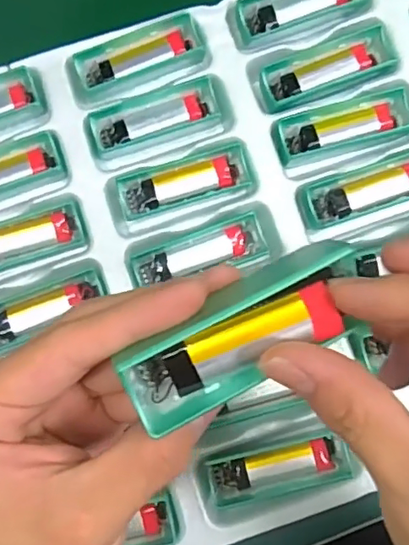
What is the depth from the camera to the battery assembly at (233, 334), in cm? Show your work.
Edge pixels: (147, 383), (336, 307)
True span parallel to the image plane ~ 6.1 cm
Span in pixels = sqrt((336 - 147)**2 + (383 - 307)**2) = 204 px
Focal length ~ 570 px
Depth = focal length * true span / span in pixels = 570 * 6.1 / 204 = 17.0 cm
